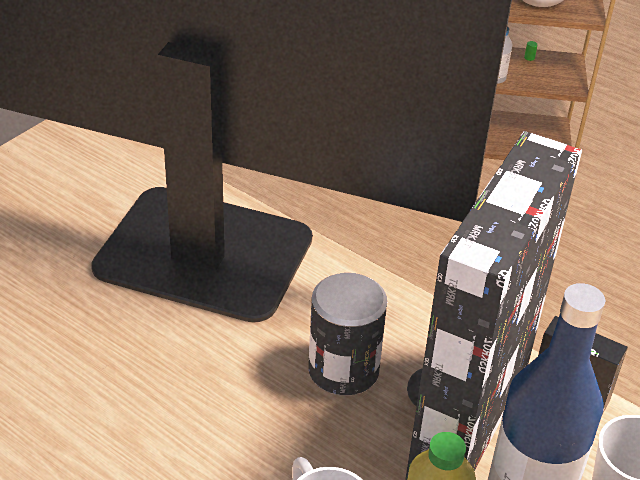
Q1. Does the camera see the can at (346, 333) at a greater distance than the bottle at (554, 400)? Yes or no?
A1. Yes

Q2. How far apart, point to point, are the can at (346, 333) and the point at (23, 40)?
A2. Approx. 45.8 cm

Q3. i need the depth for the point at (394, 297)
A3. Approx. 123.5 cm

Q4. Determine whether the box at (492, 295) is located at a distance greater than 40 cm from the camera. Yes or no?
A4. Yes

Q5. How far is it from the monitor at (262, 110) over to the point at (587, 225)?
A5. Approx. 173.1 cm

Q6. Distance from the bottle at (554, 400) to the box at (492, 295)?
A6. Approx. 9.5 cm

